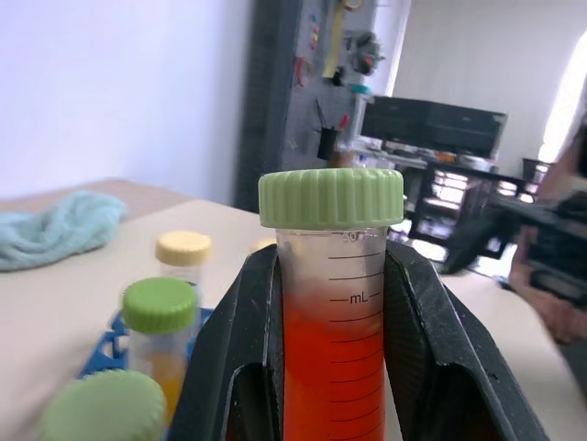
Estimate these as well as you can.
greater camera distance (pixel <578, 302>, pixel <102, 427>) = pixel <578, 302>
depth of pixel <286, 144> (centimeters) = 112
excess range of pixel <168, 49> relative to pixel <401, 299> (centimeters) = 73
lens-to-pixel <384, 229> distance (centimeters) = 8
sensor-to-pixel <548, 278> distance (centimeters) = 21
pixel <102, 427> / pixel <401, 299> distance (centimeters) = 10
